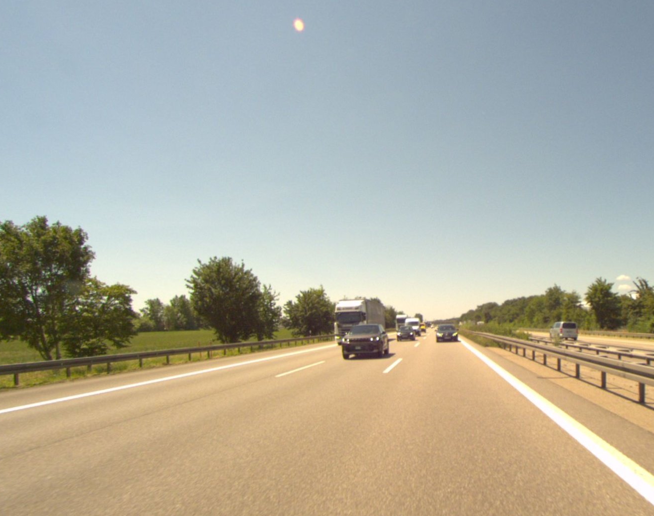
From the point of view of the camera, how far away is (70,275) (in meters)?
25.3

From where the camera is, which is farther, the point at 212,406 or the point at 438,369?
the point at 438,369

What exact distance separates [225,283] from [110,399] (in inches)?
1103

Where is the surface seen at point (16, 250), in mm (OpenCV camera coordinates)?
(-13341, 20, 24822)

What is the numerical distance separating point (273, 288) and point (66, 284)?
26.3 meters

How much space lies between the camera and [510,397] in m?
8.82

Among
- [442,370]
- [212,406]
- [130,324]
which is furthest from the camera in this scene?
[130,324]

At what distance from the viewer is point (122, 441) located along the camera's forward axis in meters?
7.73

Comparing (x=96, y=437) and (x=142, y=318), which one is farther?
(x=142, y=318)

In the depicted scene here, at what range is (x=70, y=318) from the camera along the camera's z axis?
95.1 feet

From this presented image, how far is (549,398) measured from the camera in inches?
328

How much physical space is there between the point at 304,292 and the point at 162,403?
167 ft

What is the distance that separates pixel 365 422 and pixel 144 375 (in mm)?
13945

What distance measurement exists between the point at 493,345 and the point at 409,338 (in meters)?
16.7

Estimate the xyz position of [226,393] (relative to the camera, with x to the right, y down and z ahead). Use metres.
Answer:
(-2.49, 3.61, 12.50)

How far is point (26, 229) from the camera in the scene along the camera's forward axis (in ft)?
82.7

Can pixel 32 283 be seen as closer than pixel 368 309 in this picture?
Yes

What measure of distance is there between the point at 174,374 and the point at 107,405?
7446mm

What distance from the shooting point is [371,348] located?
20.8 meters

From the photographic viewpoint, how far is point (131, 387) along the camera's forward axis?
15.4 m

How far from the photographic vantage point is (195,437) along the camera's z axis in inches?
298

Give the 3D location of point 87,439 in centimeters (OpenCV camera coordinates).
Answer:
(-368, 297, 803)

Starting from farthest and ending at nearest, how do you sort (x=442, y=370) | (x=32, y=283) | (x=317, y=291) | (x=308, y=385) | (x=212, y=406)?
(x=317, y=291)
(x=32, y=283)
(x=442, y=370)
(x=308, y=385)
(x=212, y=406)
